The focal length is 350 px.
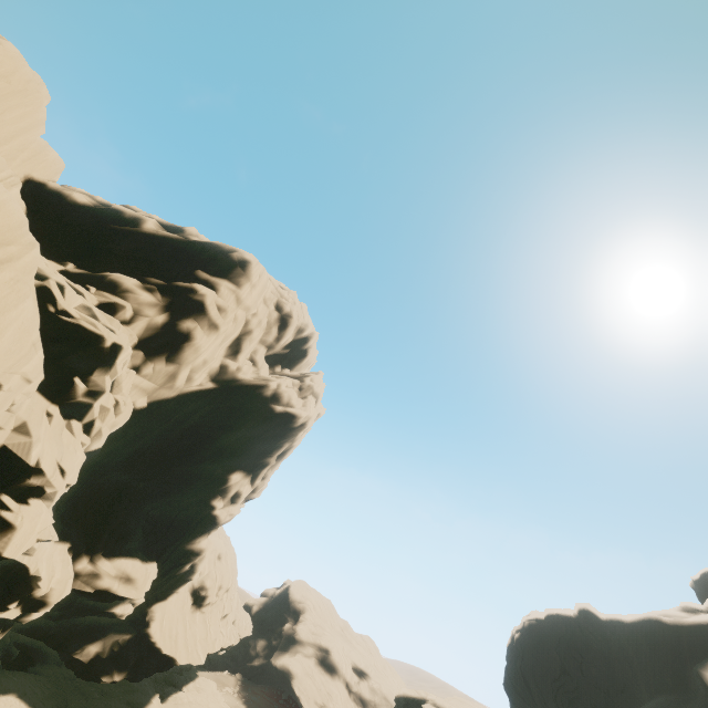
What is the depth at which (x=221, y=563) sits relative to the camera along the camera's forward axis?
44438mm

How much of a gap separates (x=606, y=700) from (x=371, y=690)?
61300 millimetres

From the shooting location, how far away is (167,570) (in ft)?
113

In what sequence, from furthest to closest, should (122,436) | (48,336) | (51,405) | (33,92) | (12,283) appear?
1. (122,436)
2. (33,92)
3. (51,405)
4. (48,336)
5. (12,283)

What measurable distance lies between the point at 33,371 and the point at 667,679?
173 feet

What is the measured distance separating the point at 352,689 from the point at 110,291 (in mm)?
94413

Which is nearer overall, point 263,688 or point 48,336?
point 48,336

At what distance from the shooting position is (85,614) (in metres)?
29.5

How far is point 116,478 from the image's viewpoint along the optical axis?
29344 millimetres

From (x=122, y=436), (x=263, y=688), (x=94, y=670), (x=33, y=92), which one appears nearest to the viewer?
(x=33, y=92)

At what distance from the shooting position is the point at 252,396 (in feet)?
104

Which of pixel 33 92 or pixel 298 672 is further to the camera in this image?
pixel 298 672

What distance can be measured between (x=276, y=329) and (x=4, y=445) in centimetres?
2248

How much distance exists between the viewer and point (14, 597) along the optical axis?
788 inches

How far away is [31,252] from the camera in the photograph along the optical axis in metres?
12.3

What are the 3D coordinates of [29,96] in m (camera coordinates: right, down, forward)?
(-18.64, -14.77, 20.33)

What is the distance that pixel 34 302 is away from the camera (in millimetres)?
13695

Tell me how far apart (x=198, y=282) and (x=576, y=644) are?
5417 centimetres

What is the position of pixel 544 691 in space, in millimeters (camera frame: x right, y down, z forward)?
(21226, 37591, 39375)

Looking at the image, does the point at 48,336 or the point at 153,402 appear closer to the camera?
the point at 48,336

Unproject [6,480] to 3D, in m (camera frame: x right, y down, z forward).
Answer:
(-13.66, 4.97, 13.90)

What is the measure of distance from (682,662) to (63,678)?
5493 cm

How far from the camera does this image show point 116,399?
20516 mm
